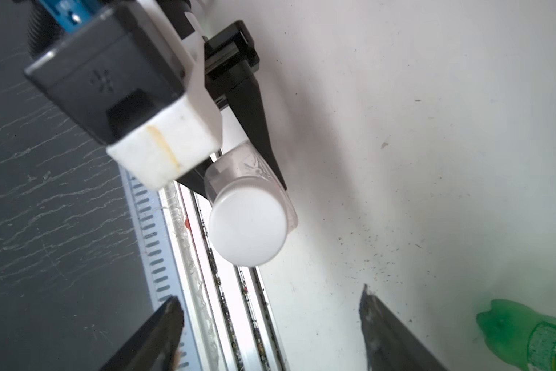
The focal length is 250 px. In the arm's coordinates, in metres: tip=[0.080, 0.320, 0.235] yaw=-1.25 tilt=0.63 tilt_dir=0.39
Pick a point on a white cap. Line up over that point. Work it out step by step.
White cap: pixel (246, 229)
Where the gripper would land: (282, 242)
Gap right in the image: about -0.014 m
Gap up in the image: about 0.027 m
Image right, in the arm's axes = (cos(yaw), sin(yaw)) = (cos(-1.25), sin(-1.25)) = (0.315, -0.949)
Image up, in the arm's axes = (-sin(yaw), cos(yaw)) = (0.949, 0.315)
Move = gap right * image right + gap up * image up = -0.014 * (0.315, -0.949) + 0.027 * (0.949, 0.315) = (0.021, 0.022) m
Goal = tip + move = (0.080, 0.320) + (0.021, 0.022) = (0.101, 0.342) m
Length of the move = sqrt(0.021^2 + 0.022^2) = 0.030 m
Lined up before the move (within 0.02 m)? 0.030 >= 0.02, so no
